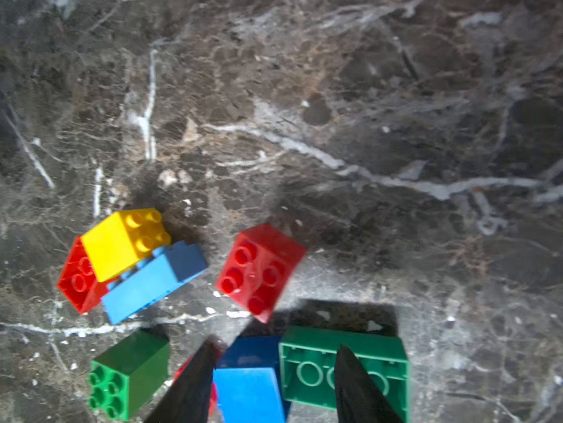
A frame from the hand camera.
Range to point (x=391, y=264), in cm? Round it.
About 14 centimeters from the camera.
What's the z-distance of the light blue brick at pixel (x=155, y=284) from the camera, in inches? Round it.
Maybe 6 inches.
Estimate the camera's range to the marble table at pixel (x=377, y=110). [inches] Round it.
Maybe 5 inches.
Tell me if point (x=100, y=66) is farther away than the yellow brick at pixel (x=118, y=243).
yes
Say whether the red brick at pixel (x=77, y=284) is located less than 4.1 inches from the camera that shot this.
no
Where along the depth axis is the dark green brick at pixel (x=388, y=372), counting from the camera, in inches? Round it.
5 inches from the camera.
